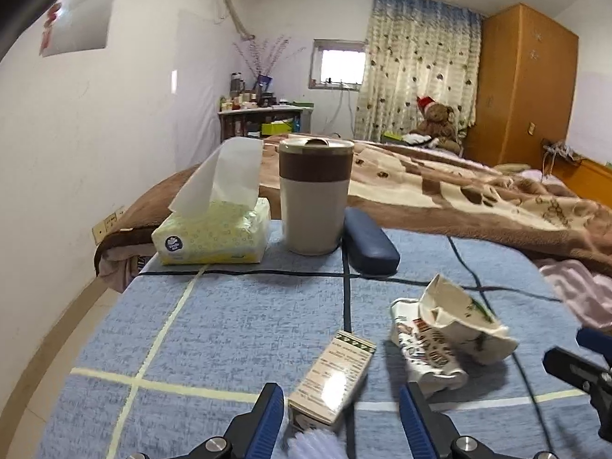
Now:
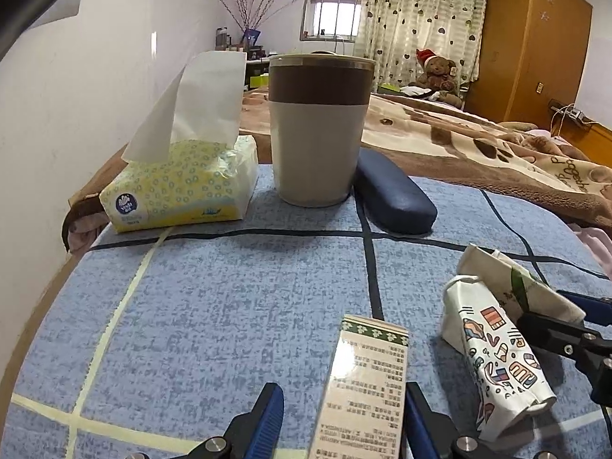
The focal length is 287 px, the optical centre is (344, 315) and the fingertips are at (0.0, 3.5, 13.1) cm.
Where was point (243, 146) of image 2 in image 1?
[260, 207]
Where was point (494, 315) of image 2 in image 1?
[421, 323]
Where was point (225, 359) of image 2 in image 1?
[248, 348]
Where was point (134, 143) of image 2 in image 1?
[180, 198]
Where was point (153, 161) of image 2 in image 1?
[195, 215]
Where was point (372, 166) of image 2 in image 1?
[354, 223]
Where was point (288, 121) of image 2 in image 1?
[292, 194]
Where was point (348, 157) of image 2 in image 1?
[335, 219]
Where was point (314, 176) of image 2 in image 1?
[310, 234]
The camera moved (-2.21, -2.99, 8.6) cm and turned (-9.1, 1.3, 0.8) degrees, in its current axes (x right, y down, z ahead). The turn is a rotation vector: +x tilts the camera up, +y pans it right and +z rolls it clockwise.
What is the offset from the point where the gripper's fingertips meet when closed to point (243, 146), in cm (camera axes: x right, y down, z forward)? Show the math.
In image 1: (260, 207)
Lens distortion: too large to triangulate
Estimated depth: about 20.2 cm
Right of the camera: about -8.6 cm
Down from the camera: about -14.4 cm
Offset = (right, down, depth) - fingertips = (-8.6, -14.4, 20.2) - (0.0, 3.5, 13.1) = (-8.6, -17.9, 7.1) cm
Would closing now pinch that exact spot? no
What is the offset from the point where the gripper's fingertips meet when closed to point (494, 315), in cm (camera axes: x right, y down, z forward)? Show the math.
In image 1: (421, 323)
Lens distortion: too large to triangulate
Estimated depth: about 13.3 cm
Right of the camera: about 7.7 cm
Down from the camera: about 0.0 cm
Offset = (right, down, depth) - fingertips = (7.7, 0.0, 13.3) - (0.0, 3.5, 13.1) = (7.7, -3.5, 0.2) cm
Would closing now pinch that exact spot? no
